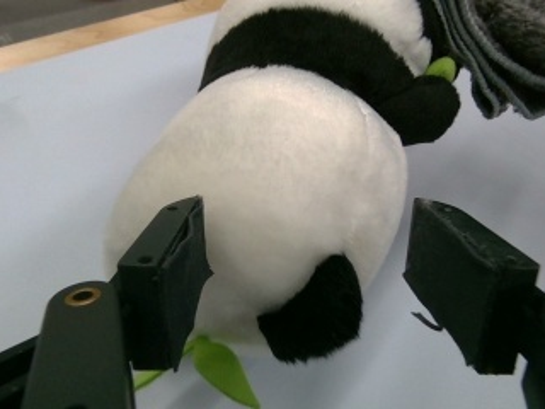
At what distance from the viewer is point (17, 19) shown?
1.216m

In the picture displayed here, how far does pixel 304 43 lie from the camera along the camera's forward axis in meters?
0.166

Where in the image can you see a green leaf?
(225, 377)

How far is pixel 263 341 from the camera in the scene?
0.148 m

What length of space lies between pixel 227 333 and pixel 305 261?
0.045 meters

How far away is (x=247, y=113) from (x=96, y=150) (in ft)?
0.554

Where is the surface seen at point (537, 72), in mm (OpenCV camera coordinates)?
(141, -70, 194)

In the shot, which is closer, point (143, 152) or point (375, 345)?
point (375, 345)

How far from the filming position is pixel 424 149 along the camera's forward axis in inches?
13.03

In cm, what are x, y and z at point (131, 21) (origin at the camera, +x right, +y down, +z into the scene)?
(-15.6, -20.4, 41.1)

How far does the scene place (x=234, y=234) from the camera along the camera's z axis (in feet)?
0.439

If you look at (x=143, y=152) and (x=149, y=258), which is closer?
(x=149, y=258)

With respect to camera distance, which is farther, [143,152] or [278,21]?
[143,152]

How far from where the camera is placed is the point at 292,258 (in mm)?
133

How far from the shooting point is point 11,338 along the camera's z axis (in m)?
0.180

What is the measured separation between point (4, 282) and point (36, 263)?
17 millimetres

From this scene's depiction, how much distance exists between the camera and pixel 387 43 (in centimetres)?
17.0

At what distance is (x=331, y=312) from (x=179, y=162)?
0.257 feet
